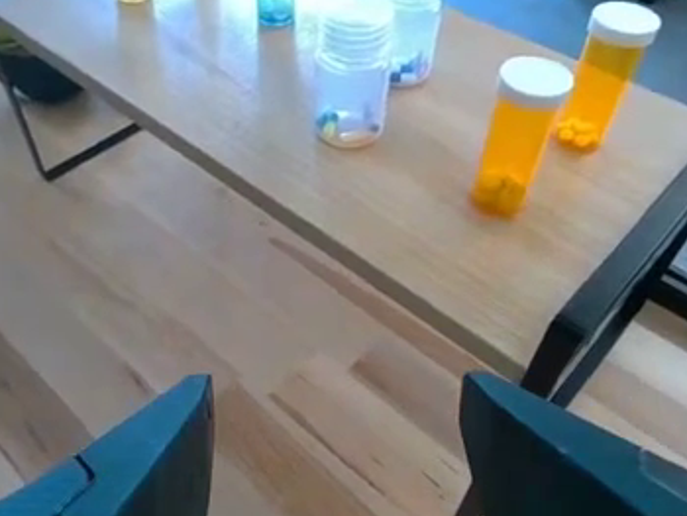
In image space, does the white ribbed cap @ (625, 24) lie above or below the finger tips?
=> The white ribbed cap @ (625, 24) appears above the finger tips in the picture.
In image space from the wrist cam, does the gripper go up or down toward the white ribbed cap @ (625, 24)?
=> That's a move up.
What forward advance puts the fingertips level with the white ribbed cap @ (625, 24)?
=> That'd be 186 mm.
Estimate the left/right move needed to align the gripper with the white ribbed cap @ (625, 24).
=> It comes to 127 mm right.
